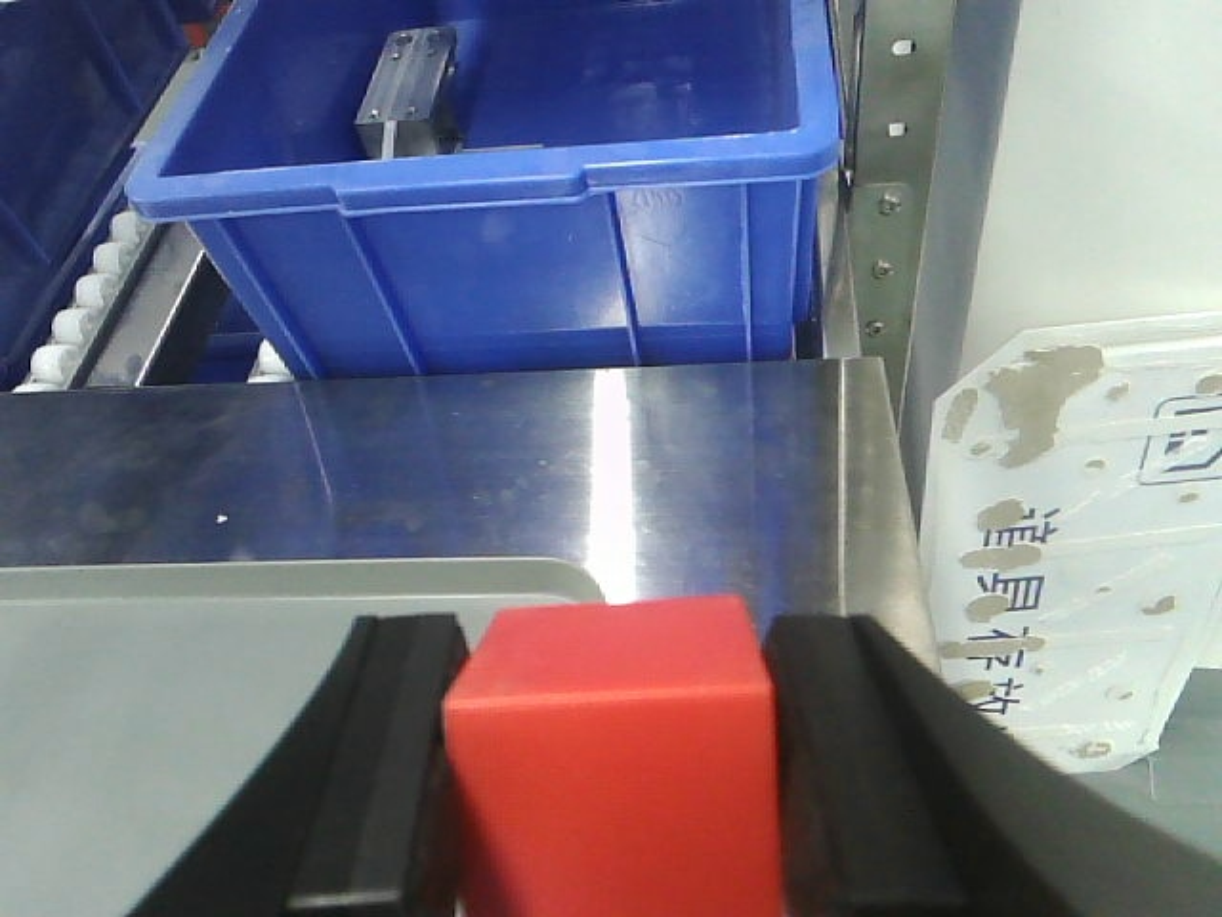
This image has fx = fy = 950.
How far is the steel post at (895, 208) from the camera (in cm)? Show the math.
Actual span ≈ 5.2 cm
Edge pixels: (849, 204), (926, 212)
Span in pixels = √((926 - 849)² + (212 - 204)²) = 77 px
Depth = focal length · actual span / span in pixels = 950 · 5.2 / 77 = 64.2 cm
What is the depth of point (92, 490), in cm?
53.2
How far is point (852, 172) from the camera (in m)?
0.63
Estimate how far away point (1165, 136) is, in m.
0.68
